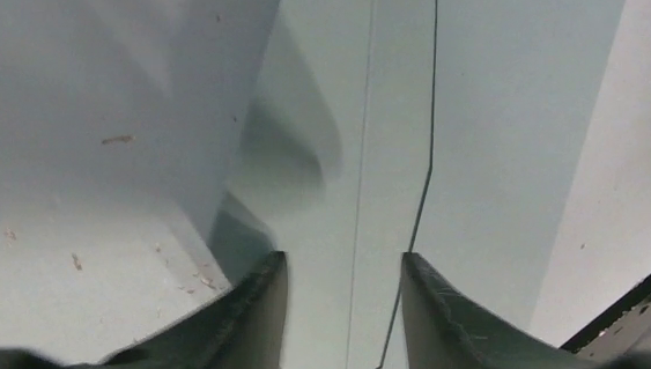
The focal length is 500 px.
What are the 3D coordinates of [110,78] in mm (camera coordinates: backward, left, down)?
(-124, 52, -26)

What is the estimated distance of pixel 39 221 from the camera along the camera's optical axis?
0.132 meters

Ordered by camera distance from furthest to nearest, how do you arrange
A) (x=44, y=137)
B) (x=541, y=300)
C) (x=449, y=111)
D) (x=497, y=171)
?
(x=541, y=300) → (x=497, y=171) → (x=449, y=111) → (x=44, y=137)

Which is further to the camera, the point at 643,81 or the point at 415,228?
the point at 643,81

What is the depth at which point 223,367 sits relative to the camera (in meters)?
0.073

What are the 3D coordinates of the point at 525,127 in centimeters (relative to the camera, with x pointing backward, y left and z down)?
(-19.4, -7.9, -2.2)

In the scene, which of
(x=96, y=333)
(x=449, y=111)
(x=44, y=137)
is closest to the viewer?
(x=44, y=137)

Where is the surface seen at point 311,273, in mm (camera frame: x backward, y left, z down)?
(-179, 5, 32)

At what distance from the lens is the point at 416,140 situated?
0.569 feet

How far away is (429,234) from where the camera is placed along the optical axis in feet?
0.644

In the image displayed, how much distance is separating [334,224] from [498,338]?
96 millimetres

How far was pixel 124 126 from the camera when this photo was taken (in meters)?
0.131

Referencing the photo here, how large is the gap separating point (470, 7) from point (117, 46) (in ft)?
0.346

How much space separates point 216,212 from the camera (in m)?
0.152

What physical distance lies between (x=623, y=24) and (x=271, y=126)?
149 millimetres

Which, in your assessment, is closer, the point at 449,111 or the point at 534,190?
the point at 449,111

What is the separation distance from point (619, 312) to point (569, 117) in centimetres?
17.1

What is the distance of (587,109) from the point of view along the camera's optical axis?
0.674ft

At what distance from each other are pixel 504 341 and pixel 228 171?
0.094m

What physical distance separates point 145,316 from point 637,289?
0.296 meters

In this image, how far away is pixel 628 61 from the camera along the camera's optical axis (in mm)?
203

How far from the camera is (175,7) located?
0.406ft
